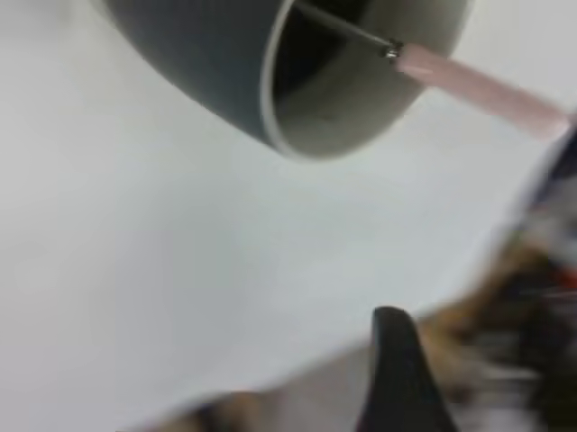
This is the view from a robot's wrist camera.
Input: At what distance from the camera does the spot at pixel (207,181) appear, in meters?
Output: 0.317
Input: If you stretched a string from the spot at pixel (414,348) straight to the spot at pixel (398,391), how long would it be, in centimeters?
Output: 1.6
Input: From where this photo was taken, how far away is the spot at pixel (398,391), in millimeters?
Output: 88
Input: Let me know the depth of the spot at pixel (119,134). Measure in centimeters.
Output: 25.5
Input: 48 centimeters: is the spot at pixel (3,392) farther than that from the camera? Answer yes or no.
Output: no
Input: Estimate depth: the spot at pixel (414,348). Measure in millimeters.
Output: 103
